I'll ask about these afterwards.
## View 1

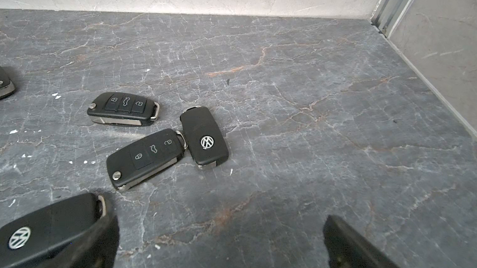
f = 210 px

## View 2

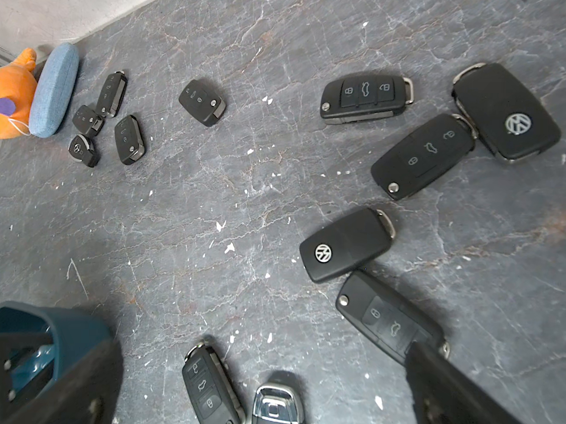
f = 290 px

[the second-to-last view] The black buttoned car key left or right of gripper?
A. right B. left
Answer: B. left
